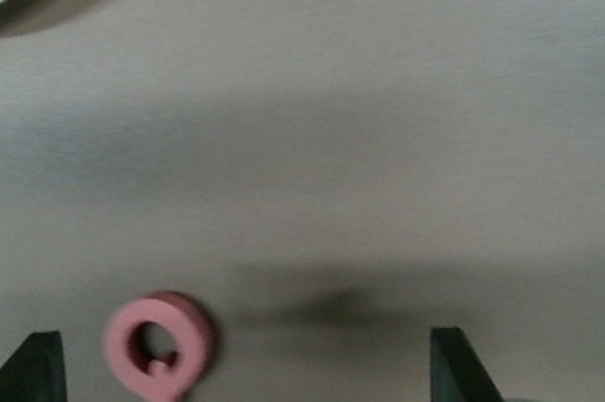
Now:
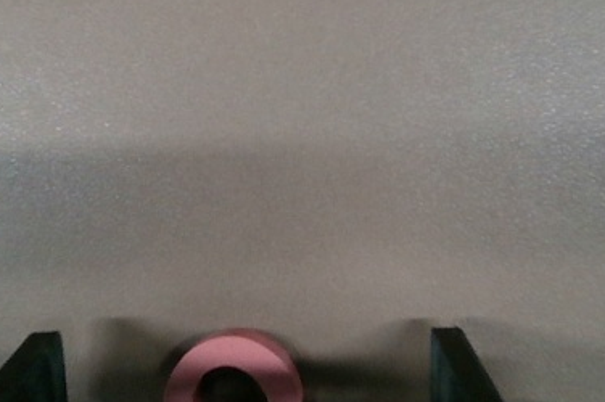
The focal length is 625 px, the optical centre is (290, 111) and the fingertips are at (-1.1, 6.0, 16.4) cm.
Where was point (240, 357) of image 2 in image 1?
[157, 314]
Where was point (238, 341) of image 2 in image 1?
[156, 303]
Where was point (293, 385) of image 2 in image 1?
[200, 331]
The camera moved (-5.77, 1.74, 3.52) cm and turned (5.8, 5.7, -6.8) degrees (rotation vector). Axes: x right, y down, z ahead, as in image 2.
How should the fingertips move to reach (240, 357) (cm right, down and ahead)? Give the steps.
In image 1: (157, 314)
Lens distortion: small
With the camera's turn undone = (157, 314) rotated by (-5.8, -5.7, 6.8) degrees = (55, 371)
Parallax in x = 55 - 240 = -185 px
Pixels from centre = 55 - 290 = -235 px
Depth = (focal length * move right - pixels from centre * move ahead) / parallax = (625 * (-5.77) - (-235) * 3.52) / (-185) = (-3606.25 - (-827.2)) / (-185) = -2779.05 / (-185) = 15.0 cm
Right of the camera = (x - centre x) * depth / focal length = (240 - 290) * 15.0 / 625 = -1.2 cm
Down from the camera = (y - centre y) * depth / focal length = (357 - 111) * 15.0 / 625 = 5.9 cm
From the fingertips = (right, down, depth) - fingertips = (-1.2, 5.9, 15.0) - (-1.1, 6.0, 16.4) = (-0.1, -0.1, -1.4) cm
Would the fingertips close on that exact spot? yes
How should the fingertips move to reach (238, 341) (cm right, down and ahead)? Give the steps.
In image 1: (156, 303)
Lens distortion: small
With the camera's turn undone = (156, 303) rotated by (-5.8, -5.7, 6.8) degrees = (56, 359)
Parallax in x = 56 - 238 = -182 px
Pixels from centre = 56 - 290 = -234 px
Depth = (focal length * move right - pixels from centre * move ahead) / parallax = (625 * (-5.77) - (-234) * 3.52) / (-182) = (-3606.25 - (-823.68)) / (-182) = -2782.57 / (-182) = 15.3 cm
Right of the camera = (x - centre x) * depth / focal length = (238 - 290) * 15.3 / 625 = -1.3 cm
Down from the camera = (y - centre y) * depth / focal length = (341 - 111) * 15.3 / 625 = 5.6 cm
From the fingertips = (right, down, depth) - fingertips = (-1.3, 5.6, 15.3) - (-1.1, 6.0, 16.4) = (-0.2, -0.4, -1.1) cm
Would the fingertips close on that exact spot? yes
